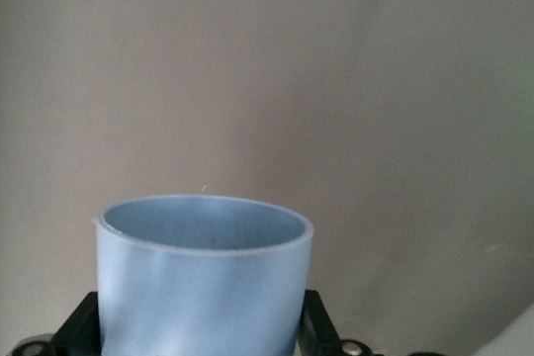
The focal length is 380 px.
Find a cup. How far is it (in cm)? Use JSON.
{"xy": [203, 274], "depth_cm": 10.3}
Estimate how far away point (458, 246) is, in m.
0.666
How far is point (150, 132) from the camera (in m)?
0.530
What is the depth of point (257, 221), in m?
0.176
